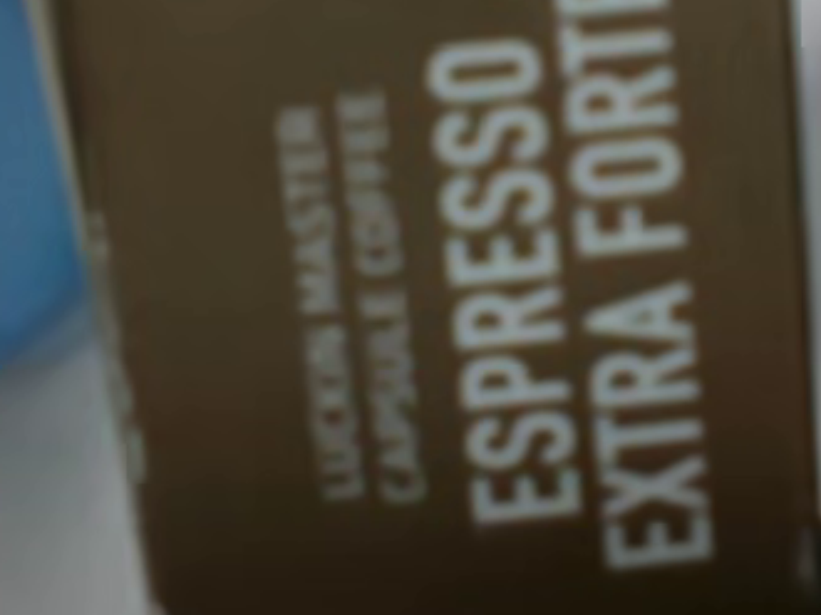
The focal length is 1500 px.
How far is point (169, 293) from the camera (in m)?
0.07
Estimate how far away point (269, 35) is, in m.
0.07
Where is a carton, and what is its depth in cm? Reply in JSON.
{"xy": [437, 291], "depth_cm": 7.5}
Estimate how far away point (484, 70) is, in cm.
7.3
